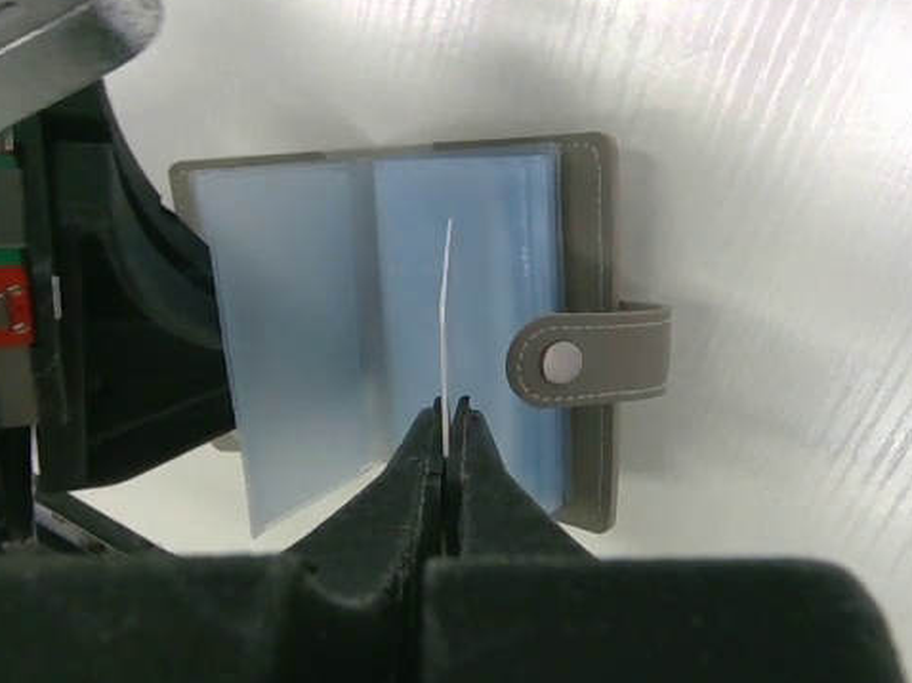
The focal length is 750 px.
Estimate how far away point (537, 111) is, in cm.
20.9
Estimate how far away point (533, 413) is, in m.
0.190
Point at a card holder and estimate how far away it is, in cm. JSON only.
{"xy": [332, 361], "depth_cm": 20.6}
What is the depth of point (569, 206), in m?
0.185
